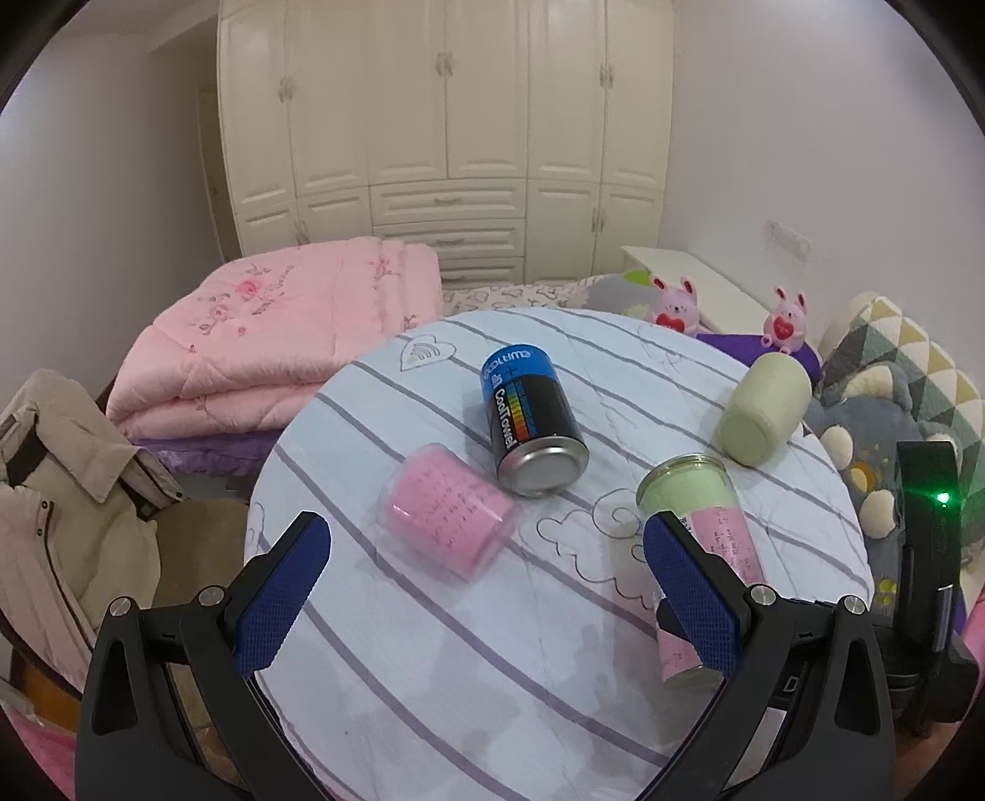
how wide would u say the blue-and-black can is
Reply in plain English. I'd say 0.059 m.
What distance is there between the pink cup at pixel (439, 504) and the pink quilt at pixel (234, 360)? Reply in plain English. My estimate is 0.733 m.
